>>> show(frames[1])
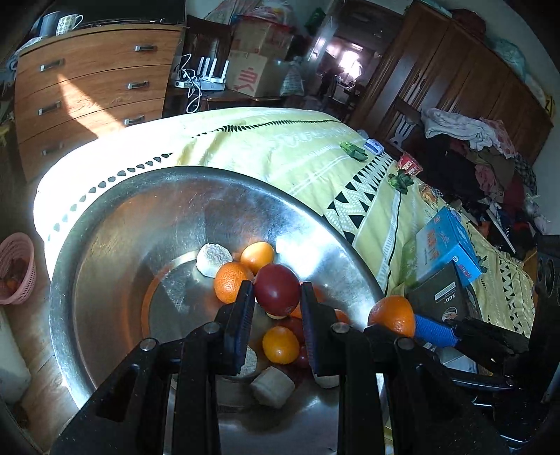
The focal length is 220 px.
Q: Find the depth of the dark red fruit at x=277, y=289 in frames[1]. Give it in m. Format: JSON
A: {"estimate_m": 0.107}
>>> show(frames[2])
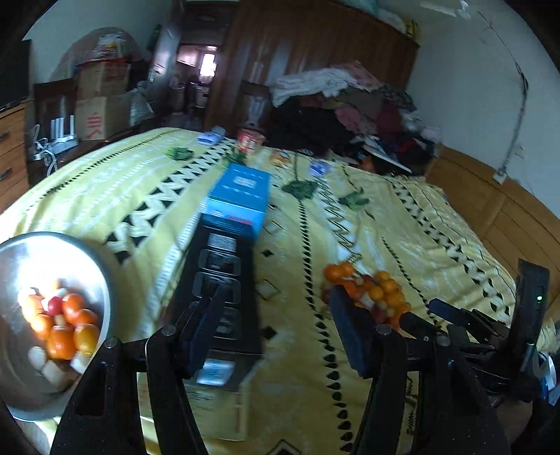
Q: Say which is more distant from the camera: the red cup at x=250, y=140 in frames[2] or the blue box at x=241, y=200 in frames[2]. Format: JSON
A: {"estimate": "red cup"}
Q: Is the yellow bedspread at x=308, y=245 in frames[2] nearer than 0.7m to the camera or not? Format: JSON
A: {"estimate": true}
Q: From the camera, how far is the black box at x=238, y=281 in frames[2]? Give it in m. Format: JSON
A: {"estimate_m": 0.192}
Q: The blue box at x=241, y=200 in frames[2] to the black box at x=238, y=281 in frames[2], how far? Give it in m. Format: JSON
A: {"estimate_m": 0.137}
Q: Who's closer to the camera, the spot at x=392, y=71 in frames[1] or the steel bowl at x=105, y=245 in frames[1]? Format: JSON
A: {"estimate": "steel bowl at x=105, y=245 in frames[1]"}
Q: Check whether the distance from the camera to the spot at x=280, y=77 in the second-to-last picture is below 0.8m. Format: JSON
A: {"estimate": false}
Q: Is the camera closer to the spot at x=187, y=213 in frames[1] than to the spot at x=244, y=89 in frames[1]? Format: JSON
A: {"estimate": true}
